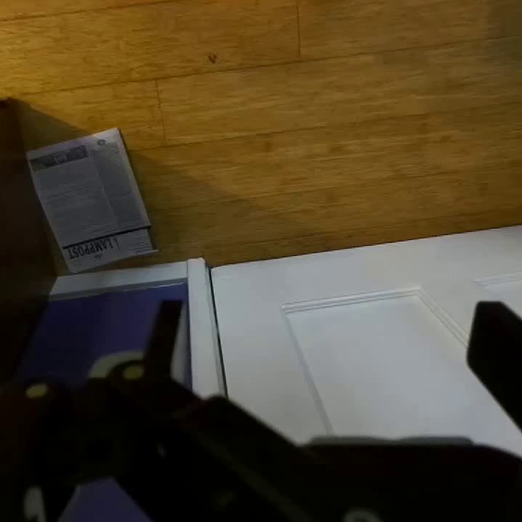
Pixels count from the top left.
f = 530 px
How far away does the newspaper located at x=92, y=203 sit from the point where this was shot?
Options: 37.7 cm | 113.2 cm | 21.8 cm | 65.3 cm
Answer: 113.2 cm
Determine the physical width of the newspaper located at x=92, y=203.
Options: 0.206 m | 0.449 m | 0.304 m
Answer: 0.206 m
